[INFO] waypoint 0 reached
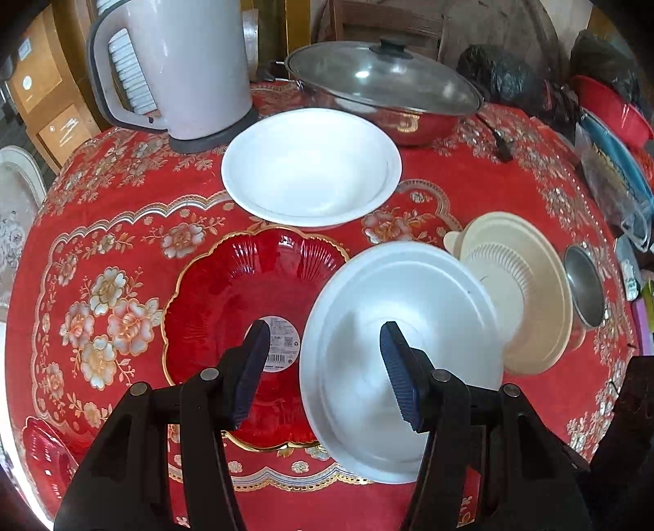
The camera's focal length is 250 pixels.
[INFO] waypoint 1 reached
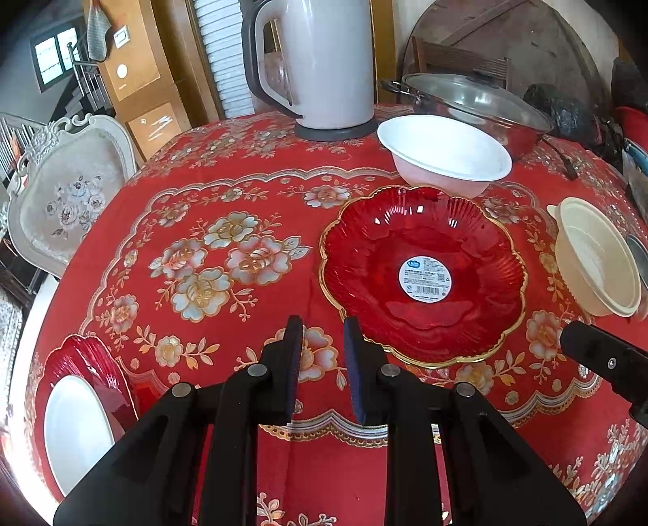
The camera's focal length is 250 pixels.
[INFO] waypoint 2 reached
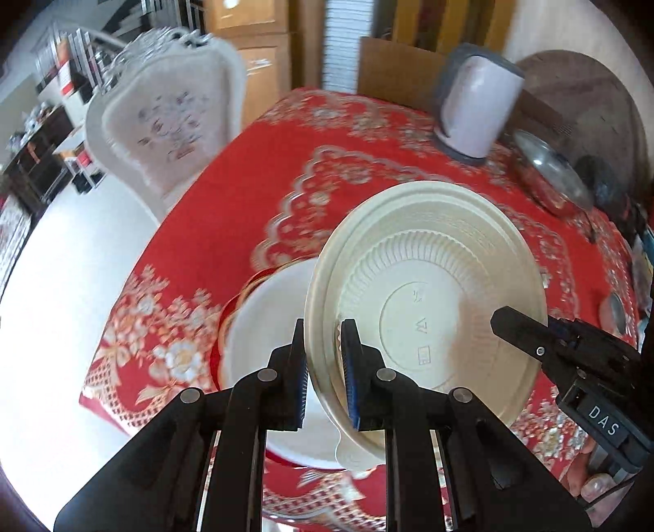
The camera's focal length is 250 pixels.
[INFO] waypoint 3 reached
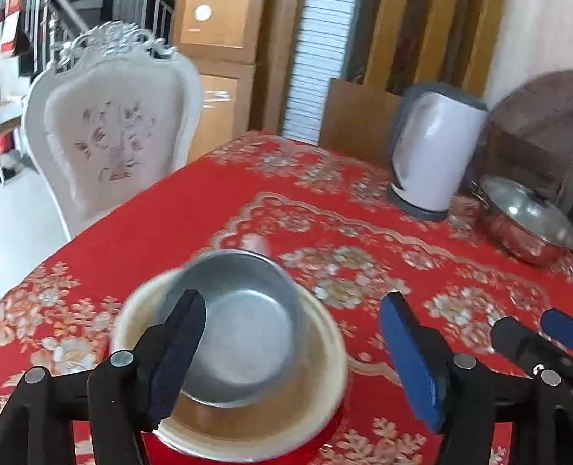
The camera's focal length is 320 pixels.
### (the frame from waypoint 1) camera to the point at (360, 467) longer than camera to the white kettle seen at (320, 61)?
no

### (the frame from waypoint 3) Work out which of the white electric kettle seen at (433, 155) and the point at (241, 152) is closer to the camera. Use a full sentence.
Of the point at (241, 152) and the white electric kettle seen at (433, 155), the one nearer the lens is the white electric kettle seen at (433, 155).

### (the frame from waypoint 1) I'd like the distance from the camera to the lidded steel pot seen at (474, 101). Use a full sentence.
The distance between the lens and the lidded steel pot seen at (474, 101) is 0.331 m.

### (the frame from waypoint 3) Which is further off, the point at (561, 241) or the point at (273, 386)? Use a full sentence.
From the camera's viewpoint, the farther of the point at (561, 241) and the point at (273, 386) is the point at (561, 241).

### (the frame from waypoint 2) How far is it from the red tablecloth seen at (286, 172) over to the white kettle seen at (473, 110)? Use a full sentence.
The Euclidean distance from the red tablecloth seen at (286, 172) to the white kettle seen at (473, 110) measures 0.370 m.

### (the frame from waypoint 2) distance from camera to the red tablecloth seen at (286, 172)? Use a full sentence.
The estimated depth of the red tablecloth seen at (286, 172) from the camera is 0.385 m.

